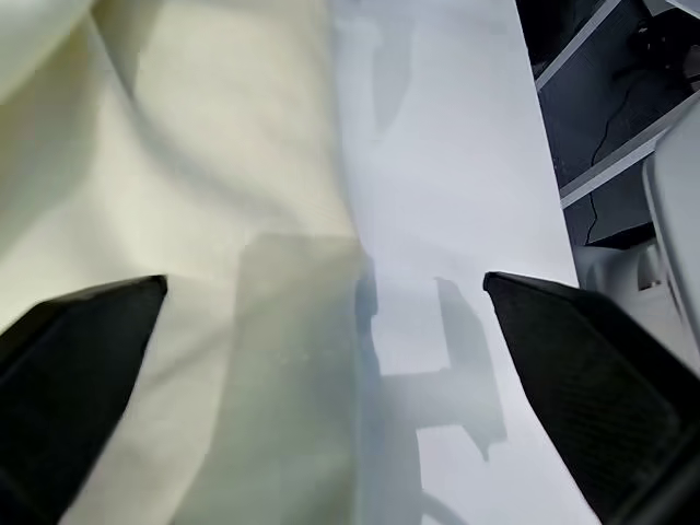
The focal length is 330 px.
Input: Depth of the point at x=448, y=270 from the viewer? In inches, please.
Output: 6.1 in
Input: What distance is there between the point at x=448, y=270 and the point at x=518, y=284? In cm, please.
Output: 7.2 cm
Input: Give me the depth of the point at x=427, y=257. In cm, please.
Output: 15.5 cm
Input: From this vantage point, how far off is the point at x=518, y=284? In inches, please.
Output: 3.3 in
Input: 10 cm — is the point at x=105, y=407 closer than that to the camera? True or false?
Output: true
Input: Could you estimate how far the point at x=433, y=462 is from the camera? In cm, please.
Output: 12.3 cm
